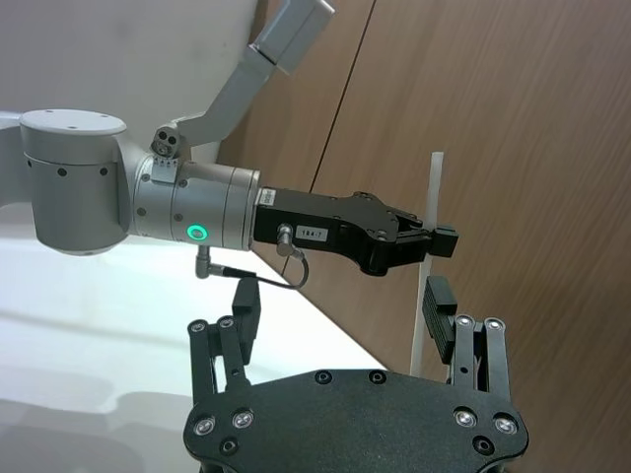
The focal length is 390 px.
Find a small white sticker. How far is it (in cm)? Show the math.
Position in the image: (314, 234)
Opposite edges: (296, 232), (327, 235)
Size in the image = √((327 − 296)² + (235 − 232)²) = 31 px
Real size ≈ 2.0 cm
Depth = focal length × real size ÷ size in the image = 390 × 2.0 ÷ 31 = 25.2 cm
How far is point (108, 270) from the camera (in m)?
0.635
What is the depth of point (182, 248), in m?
0.802
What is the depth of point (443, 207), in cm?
55.5
